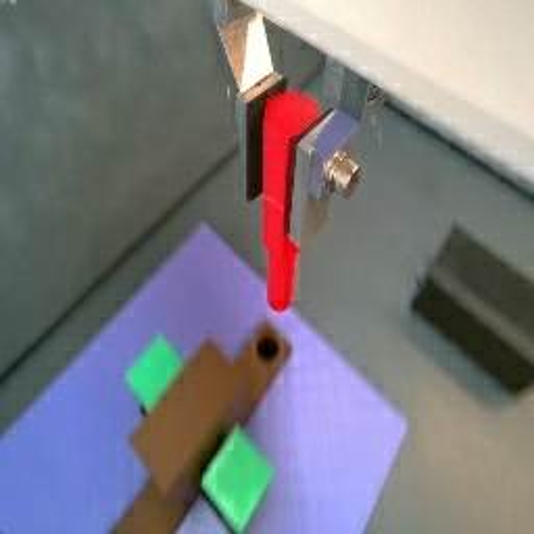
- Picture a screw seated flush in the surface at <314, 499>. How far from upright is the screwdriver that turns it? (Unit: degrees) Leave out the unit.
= 1
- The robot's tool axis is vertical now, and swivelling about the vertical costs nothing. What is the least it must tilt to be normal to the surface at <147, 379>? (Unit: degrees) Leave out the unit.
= 0
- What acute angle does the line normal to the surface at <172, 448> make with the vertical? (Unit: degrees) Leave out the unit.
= 0
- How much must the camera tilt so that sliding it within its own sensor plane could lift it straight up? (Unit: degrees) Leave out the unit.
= 56
